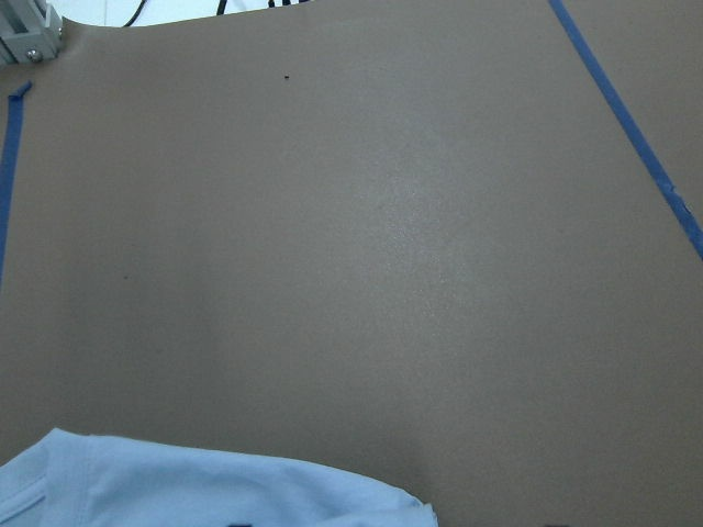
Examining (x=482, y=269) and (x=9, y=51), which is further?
(x=9, y=51)

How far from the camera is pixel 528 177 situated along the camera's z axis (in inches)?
12.45

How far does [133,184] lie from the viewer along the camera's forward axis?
0.316 m

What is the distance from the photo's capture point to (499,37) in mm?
377

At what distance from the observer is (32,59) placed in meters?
0.359

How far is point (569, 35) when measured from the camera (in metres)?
0.377

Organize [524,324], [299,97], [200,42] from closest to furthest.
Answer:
[524,324], [299,97], [200,42]

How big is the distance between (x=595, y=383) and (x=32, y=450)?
27.7cm

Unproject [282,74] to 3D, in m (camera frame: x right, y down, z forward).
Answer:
(-0.050, -0.134, 0.361)

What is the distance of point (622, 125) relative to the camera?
0.335 meters

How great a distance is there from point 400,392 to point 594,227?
0.500 ft

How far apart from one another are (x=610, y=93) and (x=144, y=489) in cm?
36.9

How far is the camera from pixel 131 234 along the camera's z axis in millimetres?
299

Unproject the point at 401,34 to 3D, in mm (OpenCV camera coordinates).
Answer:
(36, -170, 380)

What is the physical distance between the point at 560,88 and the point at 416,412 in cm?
24.7

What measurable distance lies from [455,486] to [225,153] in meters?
0.236

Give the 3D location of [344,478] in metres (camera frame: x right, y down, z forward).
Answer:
(-0.004, 0.098, 0.230)

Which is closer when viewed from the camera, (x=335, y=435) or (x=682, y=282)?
(x=335, y=435)

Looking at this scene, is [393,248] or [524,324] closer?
[524,324]

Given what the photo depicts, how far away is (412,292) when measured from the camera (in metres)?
0.279

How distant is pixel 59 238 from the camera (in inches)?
11.75

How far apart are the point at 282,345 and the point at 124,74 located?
23.9 cm

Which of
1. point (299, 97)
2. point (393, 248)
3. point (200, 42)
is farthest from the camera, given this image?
point (200, 42)
